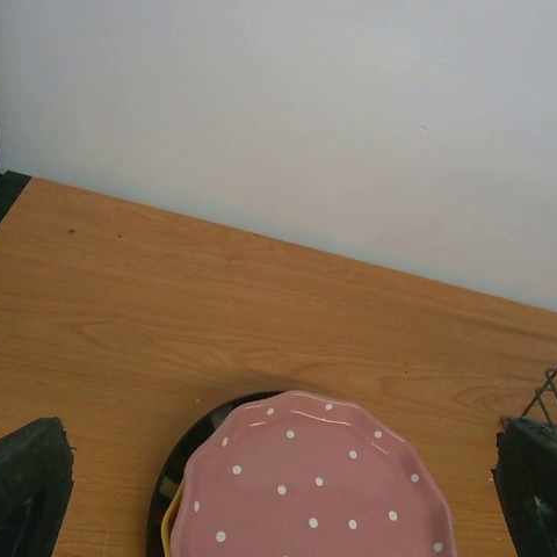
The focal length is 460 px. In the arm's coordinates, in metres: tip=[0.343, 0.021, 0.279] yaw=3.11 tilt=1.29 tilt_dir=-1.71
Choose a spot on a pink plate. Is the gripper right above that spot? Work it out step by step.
Pink plate: pixel (302, 475)
Spot straight below the gripper: below the image
Offset right in the image ≈ 0.092 m
Offset up in the image ≈ 0.104 m
Image right, in the arm's axes = (cos(yaw), sin(yaw)) = (cos(3.11), sin(3.11)) = (-1.000, 0.032)
Image up, in the arm's axes = (-sin(yaw), cos(yaw)) = (-0.032, -1.000)
Move = offset right × image right + offset up × image up = 0.092 × (-1.000, 0.032) + 0.104 × (-0.032, -1.000) = (-0.095, -0.101) m
Target = tip + move = (0.343, 0.021) + (-0.095, -0.101) = (0.248, -0.080) m
Length of the move = √((-0.095)² + (-0.101)²) = 0.139 m
Lined up (within 0.02 m)? 0.139 ≥ 0.02, so no
